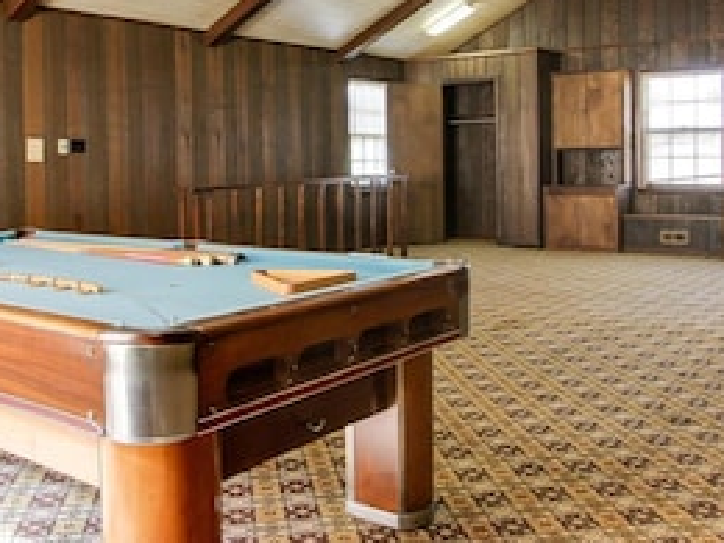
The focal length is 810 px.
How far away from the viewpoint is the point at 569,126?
10.6 m

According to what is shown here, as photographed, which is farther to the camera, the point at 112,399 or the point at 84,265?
the point at 84,265

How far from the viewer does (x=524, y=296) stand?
7255mm

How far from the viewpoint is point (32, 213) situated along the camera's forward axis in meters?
6.97

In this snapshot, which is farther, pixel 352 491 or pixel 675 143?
pixel 675 143

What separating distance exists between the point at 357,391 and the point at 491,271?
632 centimetres

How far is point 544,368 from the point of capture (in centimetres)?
488

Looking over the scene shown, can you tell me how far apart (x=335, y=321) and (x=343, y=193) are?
25.5 ft

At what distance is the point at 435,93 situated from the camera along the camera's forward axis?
36.3 ft

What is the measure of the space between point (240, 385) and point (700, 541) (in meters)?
1.67

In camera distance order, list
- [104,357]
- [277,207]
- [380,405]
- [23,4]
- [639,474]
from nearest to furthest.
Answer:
[104,357], [380,405], [639,474], [23,4], [277,207]

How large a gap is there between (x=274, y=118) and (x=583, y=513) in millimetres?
7112

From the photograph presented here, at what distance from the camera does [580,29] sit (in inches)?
414

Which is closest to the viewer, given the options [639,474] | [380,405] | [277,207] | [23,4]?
[380,405]

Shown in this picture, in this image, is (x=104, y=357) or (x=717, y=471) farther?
(x=717, y=471)

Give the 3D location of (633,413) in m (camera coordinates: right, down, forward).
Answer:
(1.27, 0.65, 4.08)

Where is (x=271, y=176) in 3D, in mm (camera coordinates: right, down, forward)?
(-1081, -1136, 9385)

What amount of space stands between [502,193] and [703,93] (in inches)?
106

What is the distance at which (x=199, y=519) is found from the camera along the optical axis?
2.00 meters

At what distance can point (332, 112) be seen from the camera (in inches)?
402

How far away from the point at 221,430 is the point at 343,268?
870 millimetres

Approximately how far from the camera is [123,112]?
7.70 metres

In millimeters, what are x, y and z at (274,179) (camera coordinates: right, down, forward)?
(-1053, -1108, 9430)
